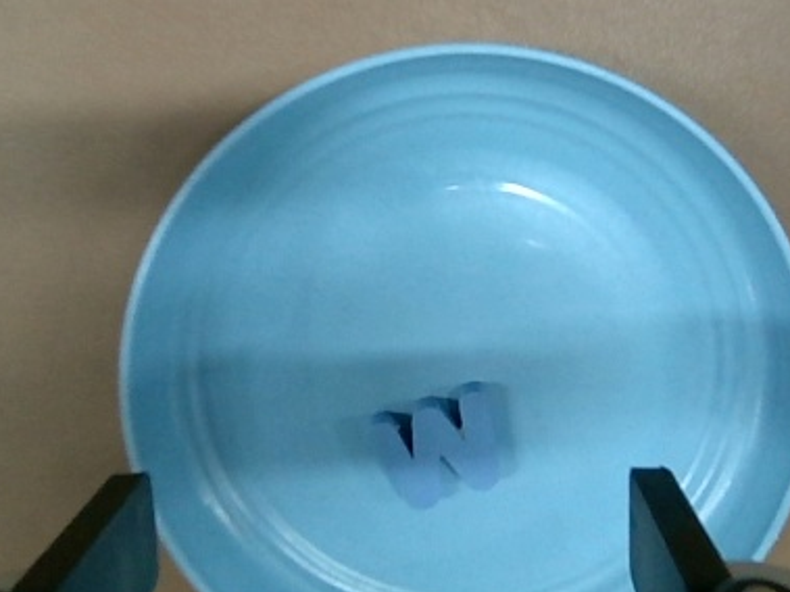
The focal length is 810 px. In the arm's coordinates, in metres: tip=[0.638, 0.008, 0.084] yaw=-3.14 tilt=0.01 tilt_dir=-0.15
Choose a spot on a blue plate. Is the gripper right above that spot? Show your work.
Blue plate: pixel (472, 282)
Where the gripper would land: (412, 352)
Gap right in the picture ≈ 0.018 m
Gap up in the picture ≈ 0.022 m
Picture right, in the arm's axes = (cos(yaw), sin(yaw)) = (cos(-3.14), sin(-3.14)) = (-1.000, -0.002)
Picture up, in the arm's axes = (-sin(yaw), cos(yaw)) = (0.002, -1.000)
Move = gap right × picture right + gap up × picture up = 0.018 × (-1.000, -0.002) + 0.022 × (0.002, -1.000) = (-0.018, -0.022) m
Goal = tip + move = (0.638, 0.008) + (-0.018, -0.022) = (0.620, -0.014) m
Length of the move = √((-0.018)² + (-0.022)²) = 0.028 m
Lined up (within 0.02 m)? 0.028 ≥ 0.02, so no
